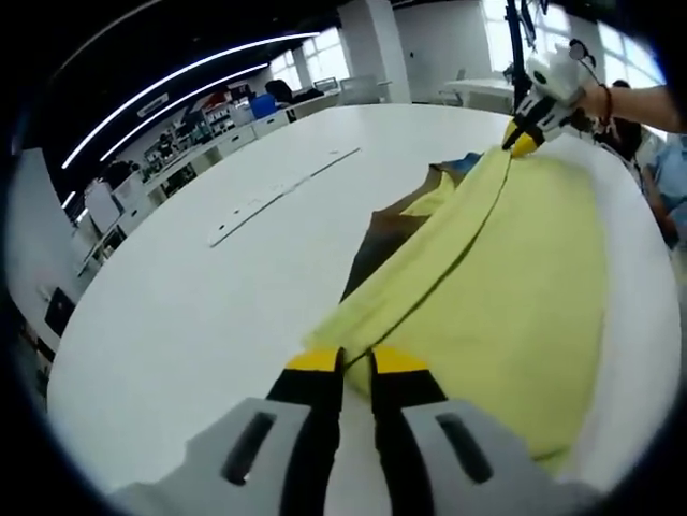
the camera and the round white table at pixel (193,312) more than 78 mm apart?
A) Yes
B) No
A)
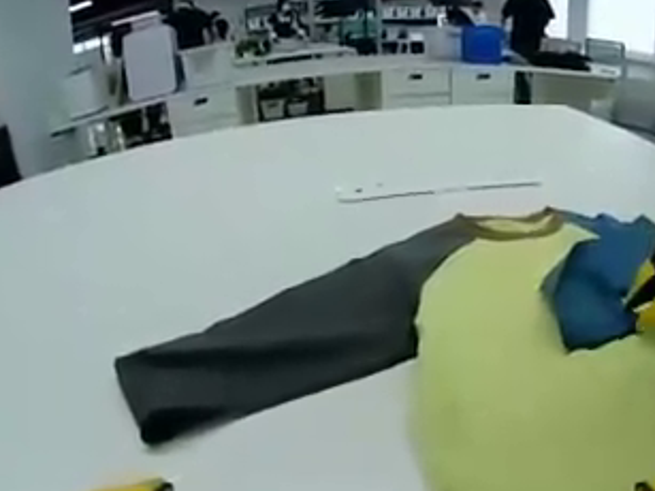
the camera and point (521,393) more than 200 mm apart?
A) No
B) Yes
B)
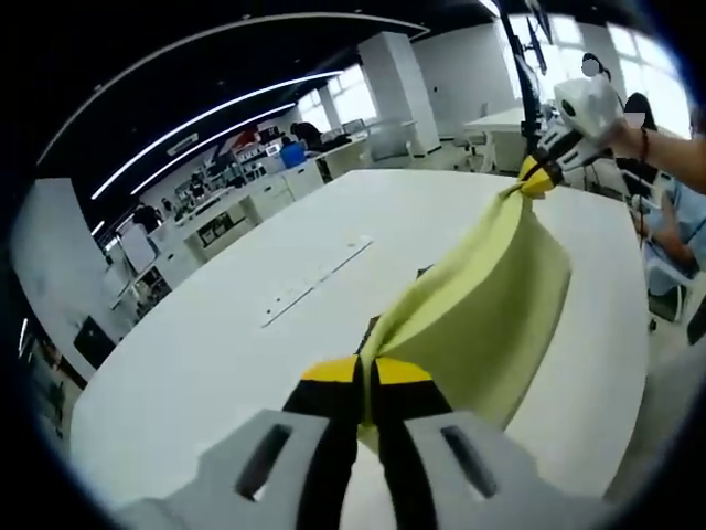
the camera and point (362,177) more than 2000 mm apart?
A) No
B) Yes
A)
